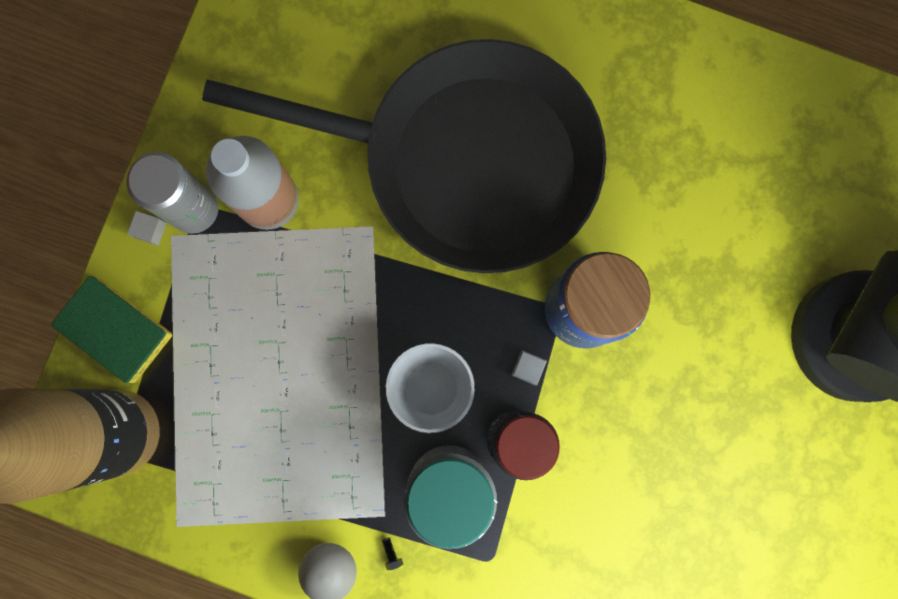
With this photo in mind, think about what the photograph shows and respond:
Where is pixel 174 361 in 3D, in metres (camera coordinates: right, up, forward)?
(-0.282, -0.064, 0.952)

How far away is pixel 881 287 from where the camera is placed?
32.68 inches

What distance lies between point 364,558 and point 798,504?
0.443 metres

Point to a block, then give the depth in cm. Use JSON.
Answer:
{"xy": [528, 368], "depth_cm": 92.7}

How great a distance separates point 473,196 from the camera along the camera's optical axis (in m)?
0.968

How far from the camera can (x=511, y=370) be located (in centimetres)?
95.4

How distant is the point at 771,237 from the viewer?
3.181 feet

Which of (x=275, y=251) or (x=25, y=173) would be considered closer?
(x=275, y=251)

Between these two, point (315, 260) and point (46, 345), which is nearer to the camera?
point (315, 260)

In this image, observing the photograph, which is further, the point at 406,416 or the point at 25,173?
the point at 25,173

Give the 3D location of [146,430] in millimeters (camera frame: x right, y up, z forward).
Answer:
(-295, -127, 904)

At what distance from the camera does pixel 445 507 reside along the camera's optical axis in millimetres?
792

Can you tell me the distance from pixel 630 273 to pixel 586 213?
0.410ft

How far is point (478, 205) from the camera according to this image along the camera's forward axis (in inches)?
38.06

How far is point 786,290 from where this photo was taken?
0.964 m

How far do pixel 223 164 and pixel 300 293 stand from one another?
203 mm

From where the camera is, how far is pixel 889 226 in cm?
97.1

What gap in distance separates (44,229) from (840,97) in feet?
4.229
